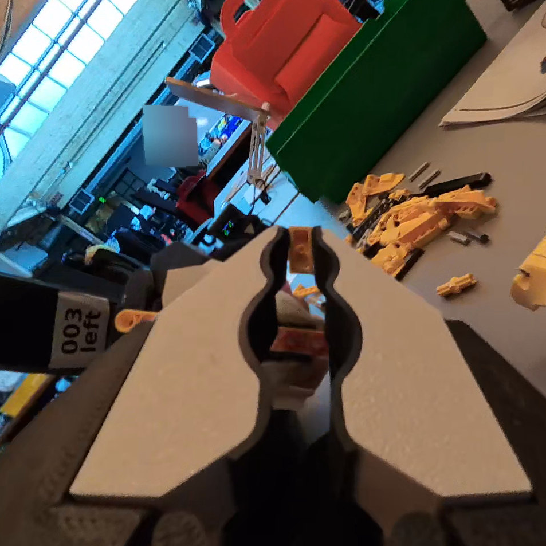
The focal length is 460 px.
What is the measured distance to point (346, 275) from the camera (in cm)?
10.9

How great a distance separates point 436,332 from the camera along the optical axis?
0.295ft

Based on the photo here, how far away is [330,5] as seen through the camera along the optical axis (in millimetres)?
1040

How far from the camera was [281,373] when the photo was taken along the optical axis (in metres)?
0.14

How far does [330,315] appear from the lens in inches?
4.16

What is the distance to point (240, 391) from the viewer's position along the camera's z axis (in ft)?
0.26

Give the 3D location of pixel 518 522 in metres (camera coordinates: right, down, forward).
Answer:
(0.033, 0.033, 0.057)

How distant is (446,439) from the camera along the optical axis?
0.226 feet

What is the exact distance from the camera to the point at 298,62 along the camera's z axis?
1046mm

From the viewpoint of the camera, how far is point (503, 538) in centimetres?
5.6
